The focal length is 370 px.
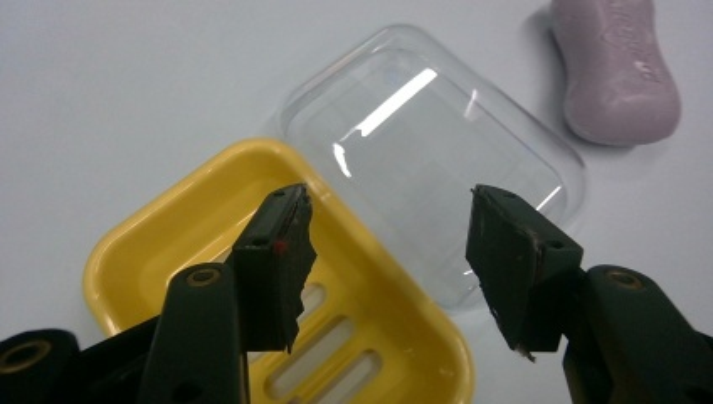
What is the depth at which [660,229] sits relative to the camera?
0.172 meters

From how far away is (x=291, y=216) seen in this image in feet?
0.289

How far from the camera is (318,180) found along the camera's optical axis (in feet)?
0.471

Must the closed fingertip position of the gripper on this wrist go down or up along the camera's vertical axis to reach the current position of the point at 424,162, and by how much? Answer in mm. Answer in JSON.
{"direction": "up", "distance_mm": 28}

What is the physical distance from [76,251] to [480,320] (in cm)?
19.0

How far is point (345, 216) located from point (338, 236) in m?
0.011

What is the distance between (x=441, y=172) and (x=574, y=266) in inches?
4.49

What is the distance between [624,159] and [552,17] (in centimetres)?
8.4

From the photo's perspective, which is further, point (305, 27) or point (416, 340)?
point (305, 27)

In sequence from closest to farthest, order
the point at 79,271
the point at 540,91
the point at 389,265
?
1. the point at 389,265
2. the point at 79,271
3. the point at 540,91

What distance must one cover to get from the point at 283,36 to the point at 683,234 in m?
0.230

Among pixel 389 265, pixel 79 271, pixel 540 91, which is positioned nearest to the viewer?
pixel 389 265

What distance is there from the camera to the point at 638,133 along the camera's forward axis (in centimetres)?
16.5

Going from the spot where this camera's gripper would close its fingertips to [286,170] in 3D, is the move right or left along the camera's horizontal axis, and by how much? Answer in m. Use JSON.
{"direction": "left", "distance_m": 0.038}

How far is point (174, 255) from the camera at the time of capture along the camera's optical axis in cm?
15.4

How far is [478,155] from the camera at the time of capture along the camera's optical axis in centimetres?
18.5

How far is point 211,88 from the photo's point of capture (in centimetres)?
20.0

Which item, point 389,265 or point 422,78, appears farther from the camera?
point 422,78

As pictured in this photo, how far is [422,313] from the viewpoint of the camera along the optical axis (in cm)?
12.8

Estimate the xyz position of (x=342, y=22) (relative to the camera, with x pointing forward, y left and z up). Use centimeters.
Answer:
(21.4, 0.9, 10.6)

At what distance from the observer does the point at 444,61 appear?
204 mm

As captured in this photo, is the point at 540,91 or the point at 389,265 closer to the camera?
the point at 389,265

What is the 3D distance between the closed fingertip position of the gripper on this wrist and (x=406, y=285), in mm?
30

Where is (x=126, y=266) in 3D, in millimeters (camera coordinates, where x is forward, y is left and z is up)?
(141, 89, -25)

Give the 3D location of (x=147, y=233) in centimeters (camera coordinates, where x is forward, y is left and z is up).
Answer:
(14.2, 8.2, -1.2)

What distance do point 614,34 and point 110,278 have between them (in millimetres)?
241

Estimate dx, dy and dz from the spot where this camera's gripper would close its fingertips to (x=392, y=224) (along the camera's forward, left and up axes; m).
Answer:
(0.060, -0.007, -0.003)
